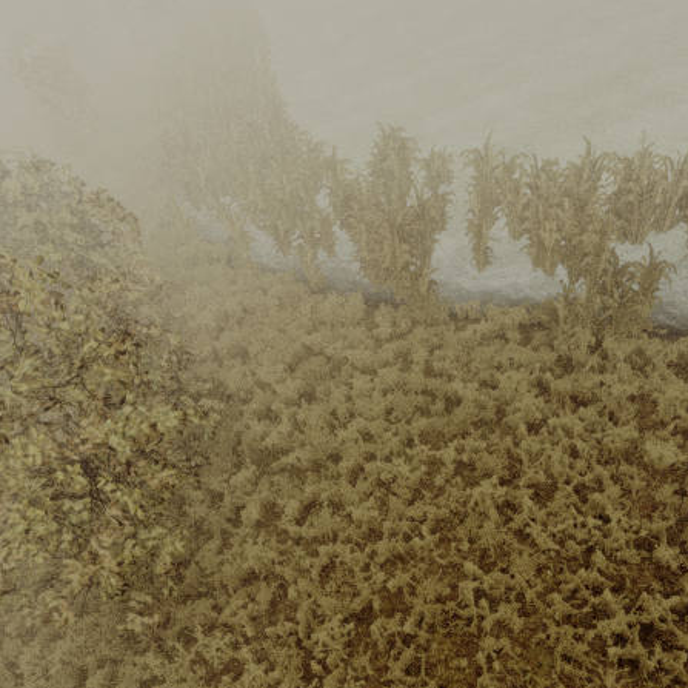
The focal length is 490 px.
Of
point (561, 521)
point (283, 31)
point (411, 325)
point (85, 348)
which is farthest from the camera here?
point (283, 31)

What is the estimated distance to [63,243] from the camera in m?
10.6

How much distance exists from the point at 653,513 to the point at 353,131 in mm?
17488

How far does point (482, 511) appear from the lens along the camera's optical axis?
687 cm

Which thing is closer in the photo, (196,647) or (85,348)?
(85,348)

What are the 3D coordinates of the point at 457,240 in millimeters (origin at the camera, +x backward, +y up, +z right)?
(-12874, 2536, 2916)

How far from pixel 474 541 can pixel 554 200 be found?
26.0ft

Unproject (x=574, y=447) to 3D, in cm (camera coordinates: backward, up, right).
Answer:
(-768, -169, 372)

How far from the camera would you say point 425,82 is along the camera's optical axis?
21.9 metres

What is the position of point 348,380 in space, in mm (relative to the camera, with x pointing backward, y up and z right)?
(-9831, -790, 103)

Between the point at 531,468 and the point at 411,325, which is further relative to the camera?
the point at 411,325

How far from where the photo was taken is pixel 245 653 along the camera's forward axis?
6.34 metres

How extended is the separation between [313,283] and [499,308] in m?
4.58

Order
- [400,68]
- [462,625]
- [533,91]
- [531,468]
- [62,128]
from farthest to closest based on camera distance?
[400,68] → [62,128] → [533,91] → [531,468] → [462,625]

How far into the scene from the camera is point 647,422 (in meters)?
7.69

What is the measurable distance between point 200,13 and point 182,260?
27.3 m

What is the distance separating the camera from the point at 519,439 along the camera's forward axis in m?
7.99

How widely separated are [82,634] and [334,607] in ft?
12.6

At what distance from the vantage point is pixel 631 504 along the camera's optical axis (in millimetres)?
6760

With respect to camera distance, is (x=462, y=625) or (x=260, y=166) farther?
(x=260, y=166)

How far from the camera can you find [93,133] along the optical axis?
75.2 feet

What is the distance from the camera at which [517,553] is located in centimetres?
625

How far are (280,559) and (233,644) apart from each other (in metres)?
1.35
